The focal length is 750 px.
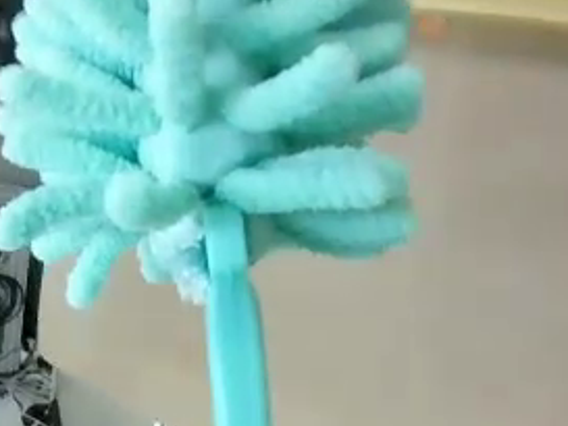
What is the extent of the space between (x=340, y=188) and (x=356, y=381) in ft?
1.539

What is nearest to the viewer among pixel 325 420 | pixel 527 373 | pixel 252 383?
pixel 252 383

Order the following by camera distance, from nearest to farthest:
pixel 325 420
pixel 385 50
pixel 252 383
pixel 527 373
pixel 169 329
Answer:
pixel 252 383 < pixel 385 50 < pixel 527 373 < pixel 325 420 < pixel 169 329

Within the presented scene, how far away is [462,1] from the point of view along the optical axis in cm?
36.6

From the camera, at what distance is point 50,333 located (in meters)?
0.844

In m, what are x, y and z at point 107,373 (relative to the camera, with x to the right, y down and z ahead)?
(-0.189, 0.171, 0.773)

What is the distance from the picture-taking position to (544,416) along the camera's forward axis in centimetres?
48.7

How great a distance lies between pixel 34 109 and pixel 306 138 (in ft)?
0.184

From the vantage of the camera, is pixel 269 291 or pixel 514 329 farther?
pixel 269 291

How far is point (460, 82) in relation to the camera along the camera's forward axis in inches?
21.34

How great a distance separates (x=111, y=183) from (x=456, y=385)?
0.445m

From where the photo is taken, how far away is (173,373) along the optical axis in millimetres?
711

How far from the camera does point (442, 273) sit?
0.545 meters

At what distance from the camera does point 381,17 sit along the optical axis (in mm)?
152

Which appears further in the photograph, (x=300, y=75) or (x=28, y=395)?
(x=28, y=395)

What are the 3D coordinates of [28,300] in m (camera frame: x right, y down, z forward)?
(-0.831, 0.276, 2.324)

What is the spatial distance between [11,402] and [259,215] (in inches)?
94.38

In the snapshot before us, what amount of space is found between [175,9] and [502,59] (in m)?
0.434

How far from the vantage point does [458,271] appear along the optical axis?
0.536 m

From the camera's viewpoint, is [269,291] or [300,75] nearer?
[300,75]

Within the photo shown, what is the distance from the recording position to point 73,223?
150mm

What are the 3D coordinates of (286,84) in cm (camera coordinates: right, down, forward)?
(0.1, -2.4, 13.8)

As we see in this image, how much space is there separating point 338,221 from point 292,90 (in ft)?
0.094
